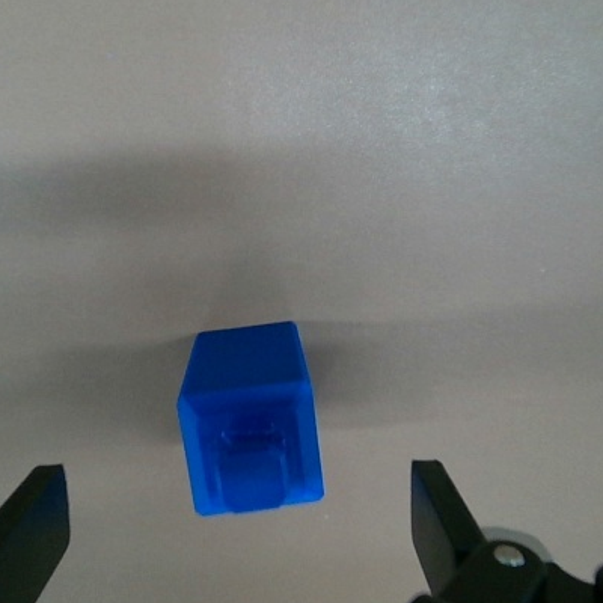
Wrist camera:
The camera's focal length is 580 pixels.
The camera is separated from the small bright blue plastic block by one hundred ninety-eight millimetres.
